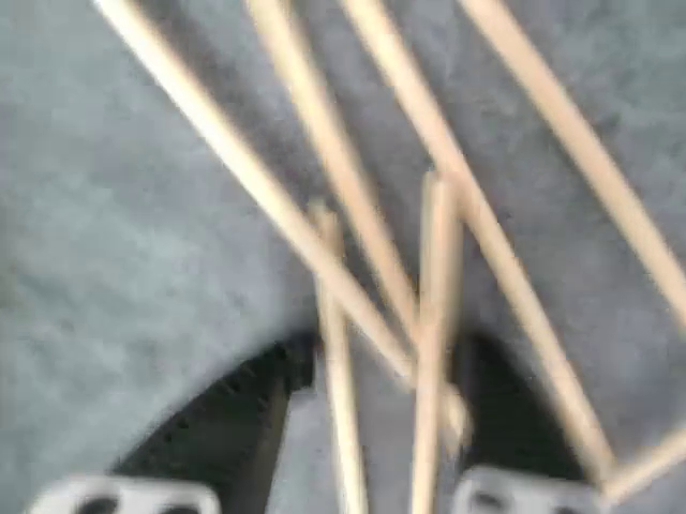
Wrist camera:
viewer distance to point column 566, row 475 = 8 cm.
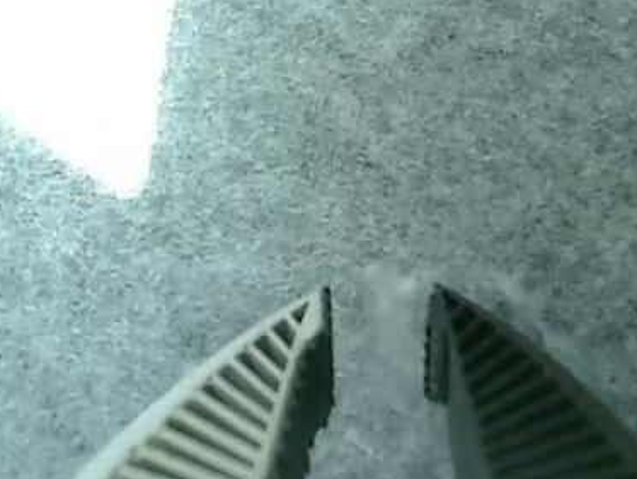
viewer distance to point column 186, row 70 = 21 cm.
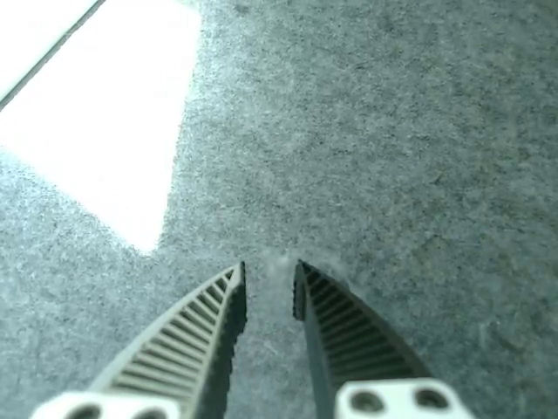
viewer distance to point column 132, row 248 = 20 cm.
